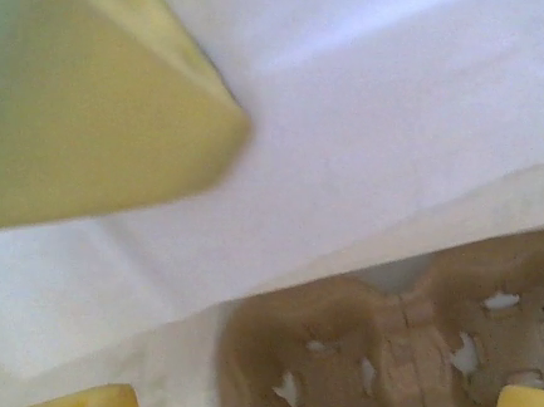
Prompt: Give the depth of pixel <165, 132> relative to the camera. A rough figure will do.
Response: About 6 centimeters.

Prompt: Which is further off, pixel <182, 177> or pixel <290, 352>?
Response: I think pixel <290, 352>.

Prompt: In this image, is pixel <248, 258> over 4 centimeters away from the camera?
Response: yes

